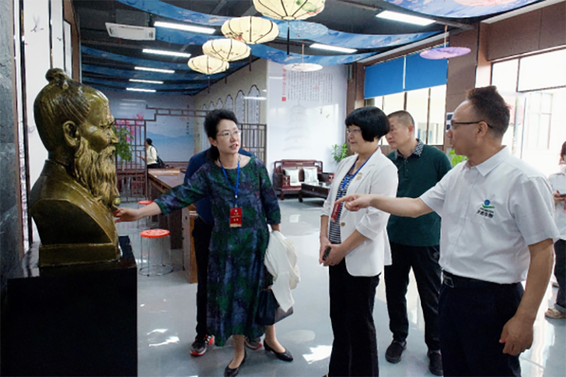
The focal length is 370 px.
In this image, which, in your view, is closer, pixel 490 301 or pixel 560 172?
pixel 490 301

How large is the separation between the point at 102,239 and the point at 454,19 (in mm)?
6991

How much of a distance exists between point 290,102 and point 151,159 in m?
3.59

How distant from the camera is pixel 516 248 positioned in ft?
3.69

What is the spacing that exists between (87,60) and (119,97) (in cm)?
486

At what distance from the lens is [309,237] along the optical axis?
5.05 m

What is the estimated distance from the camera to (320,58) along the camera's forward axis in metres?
7.89

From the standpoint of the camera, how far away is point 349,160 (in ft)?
5.92

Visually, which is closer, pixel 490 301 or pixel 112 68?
pixel 490 301

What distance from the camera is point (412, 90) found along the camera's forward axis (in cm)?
812

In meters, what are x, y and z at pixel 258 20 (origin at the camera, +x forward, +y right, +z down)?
(4.38, -0.29, -2.01)

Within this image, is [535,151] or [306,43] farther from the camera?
[306,43]

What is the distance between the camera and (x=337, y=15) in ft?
23.8

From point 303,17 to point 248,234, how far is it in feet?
9.48

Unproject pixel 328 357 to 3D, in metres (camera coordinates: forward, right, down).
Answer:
(2.13, 0.27, 0.99)

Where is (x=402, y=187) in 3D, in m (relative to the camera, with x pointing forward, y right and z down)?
(2.16, 0.71, 0.00)

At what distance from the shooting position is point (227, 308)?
184 cm

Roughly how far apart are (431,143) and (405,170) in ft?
20.5

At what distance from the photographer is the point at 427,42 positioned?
7.48m

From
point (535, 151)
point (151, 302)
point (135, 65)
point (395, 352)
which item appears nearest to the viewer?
point (395, 352)

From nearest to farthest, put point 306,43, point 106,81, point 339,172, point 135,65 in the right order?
point 339,172 → point 306,43 → point 135,65 → point 106,81

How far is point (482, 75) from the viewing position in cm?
650

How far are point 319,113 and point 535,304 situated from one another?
8.69m
